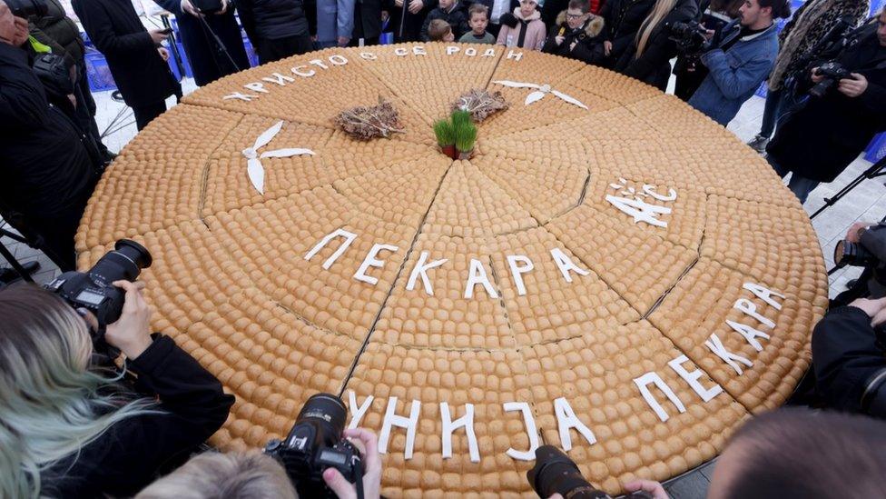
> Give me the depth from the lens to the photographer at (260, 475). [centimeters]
101.5 cm
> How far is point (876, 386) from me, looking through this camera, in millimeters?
1474 mm
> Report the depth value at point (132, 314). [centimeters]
144.6 cm
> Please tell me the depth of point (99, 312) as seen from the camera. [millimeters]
1385 mm
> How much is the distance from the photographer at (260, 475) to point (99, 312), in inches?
27.6 in
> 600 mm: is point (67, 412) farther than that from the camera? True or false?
true
